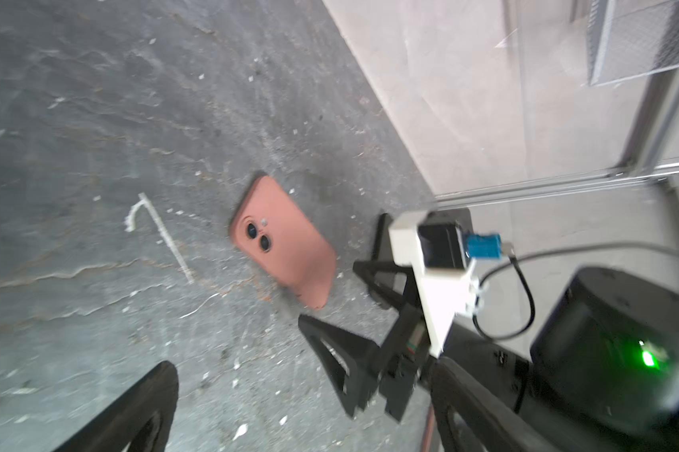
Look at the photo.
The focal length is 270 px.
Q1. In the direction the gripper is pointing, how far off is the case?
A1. 7.0 in.

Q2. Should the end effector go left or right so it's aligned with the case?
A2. Left.

